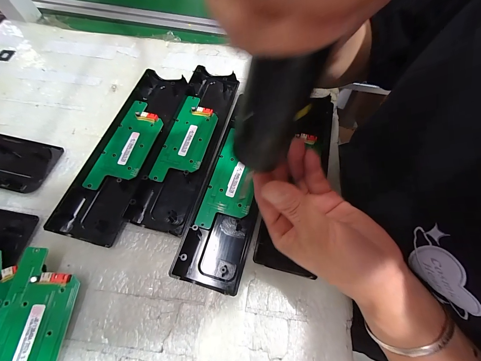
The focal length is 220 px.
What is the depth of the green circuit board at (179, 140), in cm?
28.5
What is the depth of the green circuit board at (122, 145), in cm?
28.1
